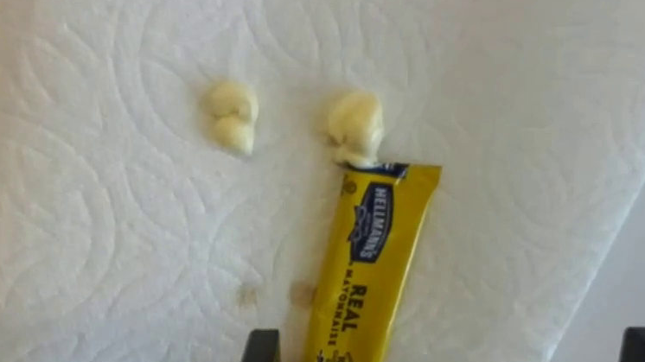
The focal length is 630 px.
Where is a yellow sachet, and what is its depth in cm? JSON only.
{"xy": [352, 315], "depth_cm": 18.1}
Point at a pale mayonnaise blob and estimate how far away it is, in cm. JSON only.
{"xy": [354, 123], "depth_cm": 15.3}
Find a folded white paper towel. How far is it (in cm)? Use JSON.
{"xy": [81, 212], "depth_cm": 16.3}
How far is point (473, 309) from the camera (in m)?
0.195
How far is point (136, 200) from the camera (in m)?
0.162
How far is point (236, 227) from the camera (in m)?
0.171
